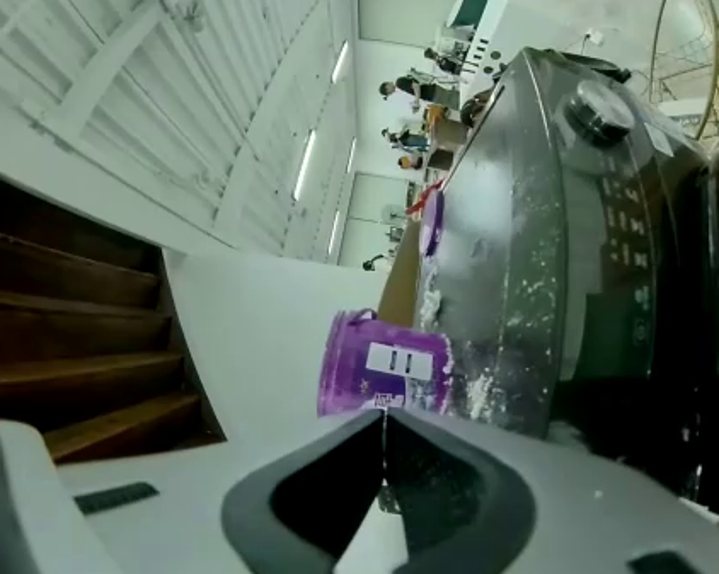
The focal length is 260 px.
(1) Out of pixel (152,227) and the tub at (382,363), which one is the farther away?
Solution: Pixel (152,227)
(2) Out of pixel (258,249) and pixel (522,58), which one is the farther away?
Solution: Pixel (258,249)
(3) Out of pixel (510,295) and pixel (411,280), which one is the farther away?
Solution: Pixel (411,280)
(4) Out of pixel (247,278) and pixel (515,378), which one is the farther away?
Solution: Pixel (247,278)
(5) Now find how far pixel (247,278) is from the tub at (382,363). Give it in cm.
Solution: 155.9 centimetres
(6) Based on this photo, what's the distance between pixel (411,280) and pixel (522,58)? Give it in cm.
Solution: 101.5 centimetres
